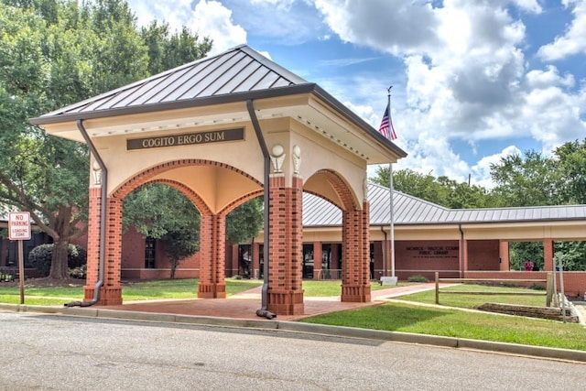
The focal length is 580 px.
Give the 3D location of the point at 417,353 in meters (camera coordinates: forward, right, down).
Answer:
(8.65, 1.85, 2.35)

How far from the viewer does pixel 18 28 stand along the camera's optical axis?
2480 centimetres

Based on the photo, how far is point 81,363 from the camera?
23.1 ft

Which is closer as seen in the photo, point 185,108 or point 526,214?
point 185,108

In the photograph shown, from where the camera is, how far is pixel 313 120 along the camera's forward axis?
13.0 metres

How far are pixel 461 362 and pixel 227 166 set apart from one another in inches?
278

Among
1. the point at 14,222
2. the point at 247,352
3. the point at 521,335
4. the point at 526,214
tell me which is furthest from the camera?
the point at 526,214

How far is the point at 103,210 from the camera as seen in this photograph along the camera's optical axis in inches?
568

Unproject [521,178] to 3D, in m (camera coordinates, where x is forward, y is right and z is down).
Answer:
(58.66, 22.95, -1.75)

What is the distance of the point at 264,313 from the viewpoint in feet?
38.3

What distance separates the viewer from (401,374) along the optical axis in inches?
280

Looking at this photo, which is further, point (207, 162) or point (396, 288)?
point (396, 288)

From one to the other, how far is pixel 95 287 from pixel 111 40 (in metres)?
15.9

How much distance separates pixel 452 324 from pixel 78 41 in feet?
72.4

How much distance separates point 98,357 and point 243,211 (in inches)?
917

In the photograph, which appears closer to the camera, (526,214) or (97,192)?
(97,192)

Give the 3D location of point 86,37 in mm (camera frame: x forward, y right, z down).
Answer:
(26516, -9378, -7195)

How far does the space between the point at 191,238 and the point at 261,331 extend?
2390 centimetres

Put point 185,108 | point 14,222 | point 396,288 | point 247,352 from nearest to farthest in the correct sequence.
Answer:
point 247,352 → point 185,108 → point 14,222 → point 396,288

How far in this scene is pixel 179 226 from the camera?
3148 centimetres

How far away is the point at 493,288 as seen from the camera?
25.1m

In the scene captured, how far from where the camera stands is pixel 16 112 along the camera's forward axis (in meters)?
22.3

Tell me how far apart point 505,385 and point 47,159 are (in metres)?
22.0
